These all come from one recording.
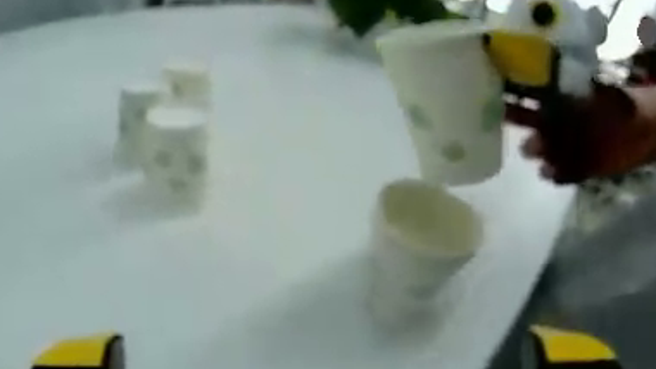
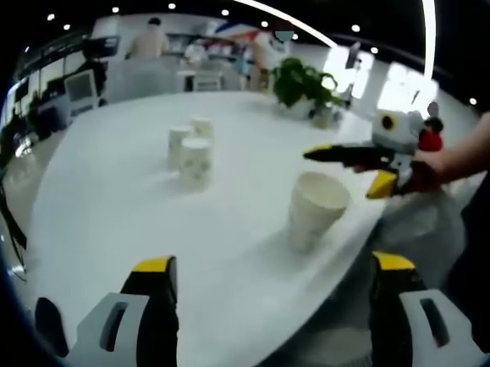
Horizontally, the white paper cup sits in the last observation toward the right.
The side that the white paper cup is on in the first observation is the left.
